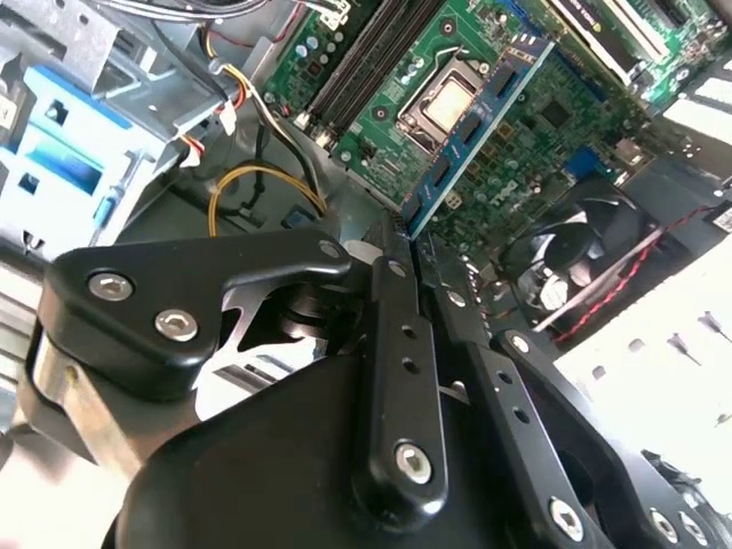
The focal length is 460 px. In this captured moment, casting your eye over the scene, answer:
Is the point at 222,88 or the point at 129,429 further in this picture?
the point at 222,88

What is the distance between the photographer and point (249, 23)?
32.8cm

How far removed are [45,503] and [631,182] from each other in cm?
57.1

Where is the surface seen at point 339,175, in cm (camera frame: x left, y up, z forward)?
(2.1, 8.0, 38.2)

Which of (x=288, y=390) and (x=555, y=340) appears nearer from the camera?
(x=288, y=390)

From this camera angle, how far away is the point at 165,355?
6.9 centimetres

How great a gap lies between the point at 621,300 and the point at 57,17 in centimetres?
30.5

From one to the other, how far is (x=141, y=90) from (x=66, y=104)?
4.6cm

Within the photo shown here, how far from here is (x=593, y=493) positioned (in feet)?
0.30

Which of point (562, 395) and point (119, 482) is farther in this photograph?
point (562, 395)

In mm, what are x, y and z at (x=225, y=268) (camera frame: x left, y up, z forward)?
(28, 1, 92)

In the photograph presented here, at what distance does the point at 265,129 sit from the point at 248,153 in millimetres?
26

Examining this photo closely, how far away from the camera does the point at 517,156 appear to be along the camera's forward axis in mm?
360

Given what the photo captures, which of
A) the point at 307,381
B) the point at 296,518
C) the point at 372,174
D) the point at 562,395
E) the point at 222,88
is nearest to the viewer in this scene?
the point at 296,518

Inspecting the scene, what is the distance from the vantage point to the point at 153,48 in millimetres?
268

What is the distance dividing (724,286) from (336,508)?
0.51 meters

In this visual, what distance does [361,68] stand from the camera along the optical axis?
0.32 m

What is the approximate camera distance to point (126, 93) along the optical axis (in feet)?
0.74

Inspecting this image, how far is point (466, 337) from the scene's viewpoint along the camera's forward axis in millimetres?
110

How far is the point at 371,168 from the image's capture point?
369 millimetres

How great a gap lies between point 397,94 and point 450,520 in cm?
32.0

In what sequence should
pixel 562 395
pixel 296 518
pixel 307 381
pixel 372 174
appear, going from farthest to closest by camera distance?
pixel 372 174
pixel 562 395
pixel 307 381
pixel 296 518

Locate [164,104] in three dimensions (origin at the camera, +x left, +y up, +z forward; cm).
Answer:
(10.6, 8.8, 23.9)
